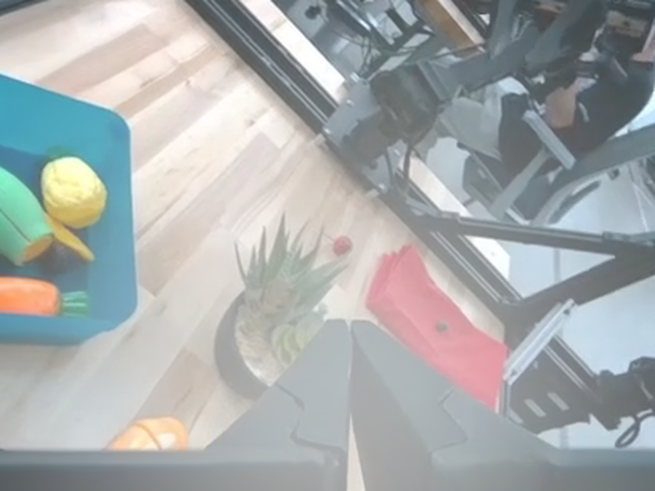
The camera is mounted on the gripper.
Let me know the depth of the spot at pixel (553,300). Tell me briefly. It's 0.787 meters away.
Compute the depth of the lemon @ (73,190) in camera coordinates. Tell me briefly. About 0.383 meters.
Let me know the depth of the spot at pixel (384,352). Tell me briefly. The depth is 0.088 meters.
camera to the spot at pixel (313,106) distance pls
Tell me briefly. 0.739 meters, roughly.
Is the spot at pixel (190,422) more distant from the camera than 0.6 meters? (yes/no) No
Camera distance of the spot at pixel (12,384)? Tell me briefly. Estimated at 0.337 meters.
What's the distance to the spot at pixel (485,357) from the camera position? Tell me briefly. The depth is 0.717 meters.
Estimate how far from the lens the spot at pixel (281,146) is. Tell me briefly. About 0.666 meters.
